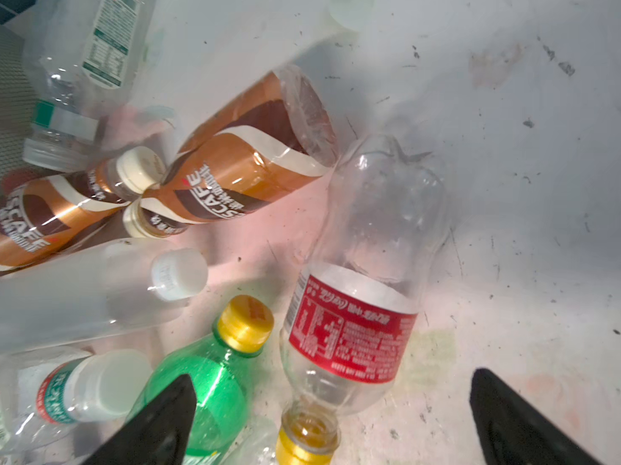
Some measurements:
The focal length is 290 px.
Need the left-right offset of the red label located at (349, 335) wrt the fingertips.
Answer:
Right 1.0 cm.
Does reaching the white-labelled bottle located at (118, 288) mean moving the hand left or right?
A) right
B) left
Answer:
B
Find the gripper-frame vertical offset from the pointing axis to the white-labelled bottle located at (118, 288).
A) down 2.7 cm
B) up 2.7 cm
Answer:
A
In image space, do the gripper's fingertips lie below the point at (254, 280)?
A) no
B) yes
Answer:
B
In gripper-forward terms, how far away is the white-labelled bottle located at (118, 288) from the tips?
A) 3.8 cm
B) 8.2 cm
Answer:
B
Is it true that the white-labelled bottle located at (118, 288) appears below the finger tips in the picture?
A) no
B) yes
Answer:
A
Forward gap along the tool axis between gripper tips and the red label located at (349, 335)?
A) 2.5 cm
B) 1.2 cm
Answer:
A
